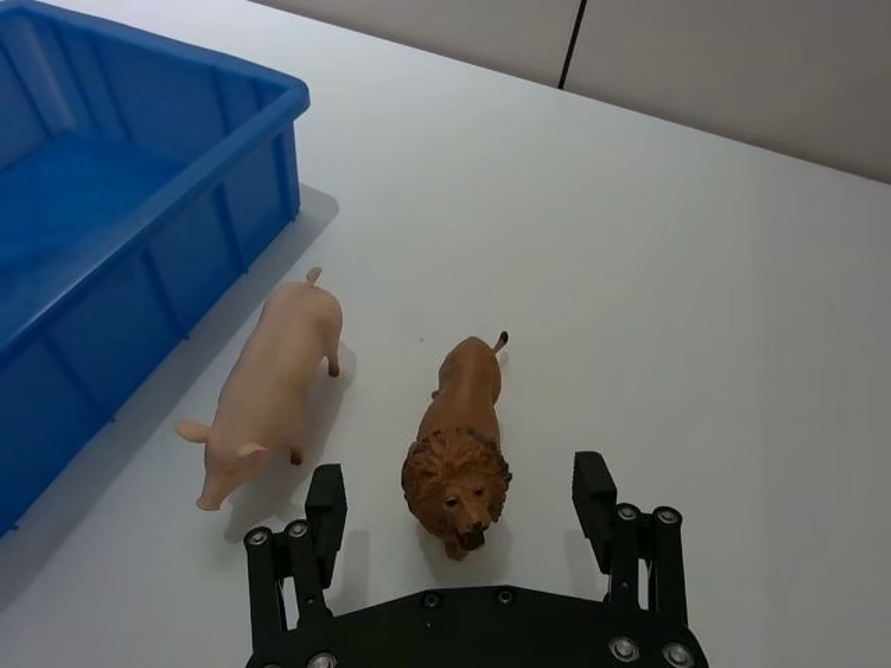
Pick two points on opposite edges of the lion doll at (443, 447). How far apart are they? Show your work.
Real span ≈ 2.7 cm
Edges: (410, 448), (499, 446)
Span in the image = √((499 − 410)² + (448 − 446)²) = 89 px
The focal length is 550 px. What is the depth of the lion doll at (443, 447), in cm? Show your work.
Distance = focal length × real span ÷ span in the image = 550 × 2.7 ÷ 89 = 16.7 cm
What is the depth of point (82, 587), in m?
0.183
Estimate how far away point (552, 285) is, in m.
0.299
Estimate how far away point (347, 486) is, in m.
0.216
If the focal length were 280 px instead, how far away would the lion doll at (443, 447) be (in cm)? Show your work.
Distance = focal length × real span ÷ span in the image = 280 × 2.7 ÷ 89 = 8.5 cm
